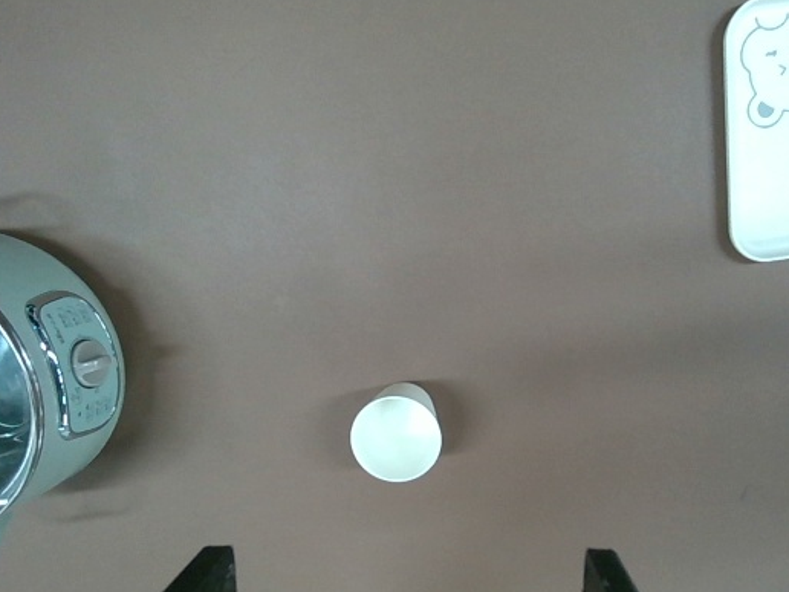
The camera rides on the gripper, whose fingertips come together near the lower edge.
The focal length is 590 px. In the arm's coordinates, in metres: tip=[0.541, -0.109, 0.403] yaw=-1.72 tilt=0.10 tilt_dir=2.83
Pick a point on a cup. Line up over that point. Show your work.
Cup: pixel (396, 433)
Spot straight below the gripper: (443, 342)
Error right in the picture: about -0.038 m
Error up in the picture: about -0.062 m
Picture right, in the arm's axes = (cos(yaw), sin(yaw)) = (cos(-1.72), sin(-1.72)) = (-0.149, -0.989)
Picture up, in the arm's axes = (-sin(yaw), cos(yaw)) = (0.989, -0.149)
Move = error right * picture right + error up * picture up = -0.038 * (-0.149, -0.989) + (-0.062) * (0.989, -0.149) = (-0.056, 0.047) m
Goal = tip + move = (0.541, -0.109) + (-0.056, 0.047) = (0.485, -0.062) m
Distance to move = sqrt((-0.056)^2 + 0.047^2) = 0.073 m
Lined up before moving (within 0.02 m)? 0.073 >= 0.02, so no
